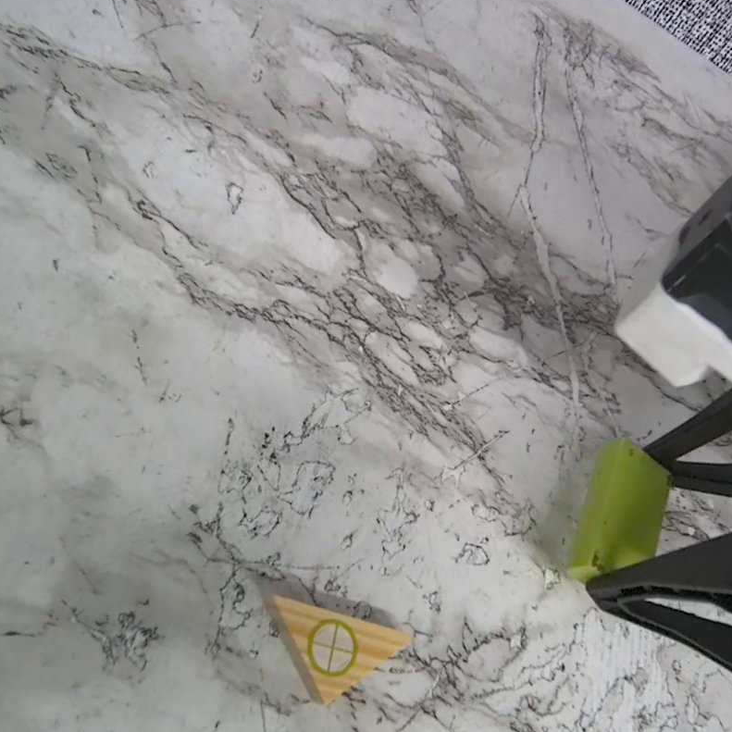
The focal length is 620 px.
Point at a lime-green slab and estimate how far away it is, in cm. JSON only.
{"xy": [619, 506], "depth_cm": 25.4}
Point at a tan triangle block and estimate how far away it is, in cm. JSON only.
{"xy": [337, 647], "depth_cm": 21.9}
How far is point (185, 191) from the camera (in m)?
0.28
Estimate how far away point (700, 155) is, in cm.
44.5
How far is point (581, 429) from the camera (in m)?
0.32
